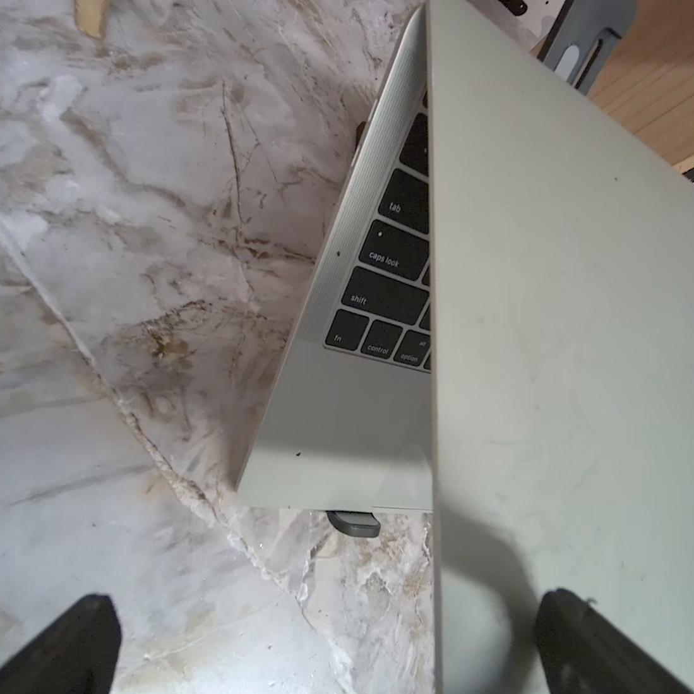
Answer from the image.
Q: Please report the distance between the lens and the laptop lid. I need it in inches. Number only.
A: 5.6
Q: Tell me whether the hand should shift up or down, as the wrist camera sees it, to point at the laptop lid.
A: up
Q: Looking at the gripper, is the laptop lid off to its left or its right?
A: right
